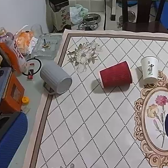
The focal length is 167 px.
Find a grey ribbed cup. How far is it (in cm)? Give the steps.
Location: (56, 80)
Edge pixels: (42, 66), (67, 89)
Span in pixels = sqrt((67 - 42)^2 + (89 - 66)^2) = 34 px
Physical span: about 12.5 cm
Depth = focal length * physical span / span in pixels = 167 * 12.5 / 34 = 61.4 cm
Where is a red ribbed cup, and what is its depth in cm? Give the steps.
Location: (115, 74)
Edge pixels: (101, 81), (130, 72)
Span in pixels = sqrt((130 - 101)^2 + (81 - 72)^2) = 30 px
Physical span: about 10.5 cm
Depth = focal length * physical span / span in pixels = 167 * 10.5 / 30 = 58.5 cm
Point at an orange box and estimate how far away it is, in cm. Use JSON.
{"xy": [10, 94], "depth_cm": 50.1}
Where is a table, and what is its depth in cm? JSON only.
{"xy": [94, 137], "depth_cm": 49.1}
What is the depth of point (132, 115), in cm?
53.1
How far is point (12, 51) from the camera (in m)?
0.58
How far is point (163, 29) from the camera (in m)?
1.33
